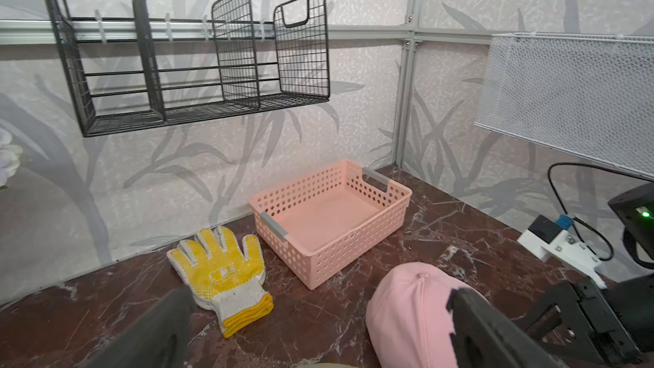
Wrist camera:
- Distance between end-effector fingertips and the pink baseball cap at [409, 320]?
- 27 cm.
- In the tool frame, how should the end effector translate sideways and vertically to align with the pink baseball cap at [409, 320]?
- Right 10 cm and down 21 cm.
